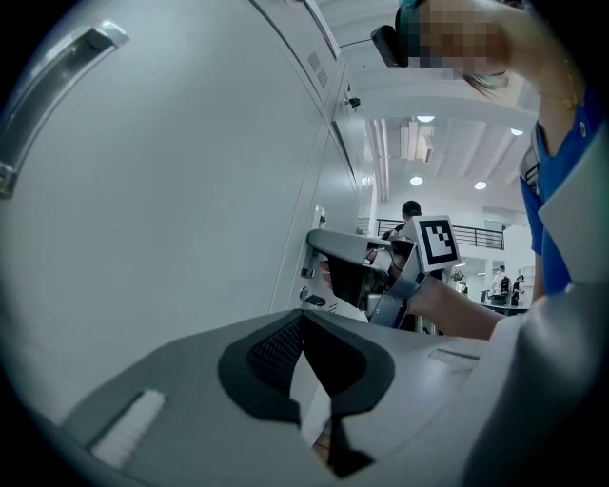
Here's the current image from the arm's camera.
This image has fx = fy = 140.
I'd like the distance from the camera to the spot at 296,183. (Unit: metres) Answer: Around 0.160 metres.
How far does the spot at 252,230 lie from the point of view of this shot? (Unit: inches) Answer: Around 4.6 inches.
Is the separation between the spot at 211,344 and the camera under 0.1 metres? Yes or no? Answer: Yes.
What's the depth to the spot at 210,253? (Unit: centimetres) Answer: Around 8.7 centimetres.
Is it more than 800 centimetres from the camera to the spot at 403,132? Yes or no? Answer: No.
